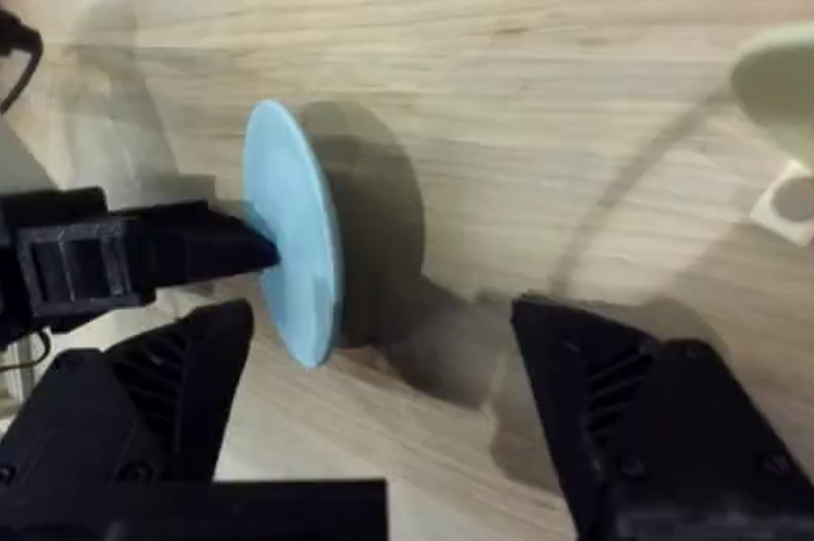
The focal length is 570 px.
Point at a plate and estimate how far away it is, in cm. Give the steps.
Location: (293, 232)
Edges: (263, 101), (325, 361)
Span in pixels = √((325 - 263)² + (361 - 101)²) = 267 px
True span ≈ 10.9 cm
Depth = focal length · true span / span in pixels = 570 · 10.9 / 267 = 23.3 cm
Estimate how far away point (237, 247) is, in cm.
26.4
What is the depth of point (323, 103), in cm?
26.2
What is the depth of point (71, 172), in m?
0.423
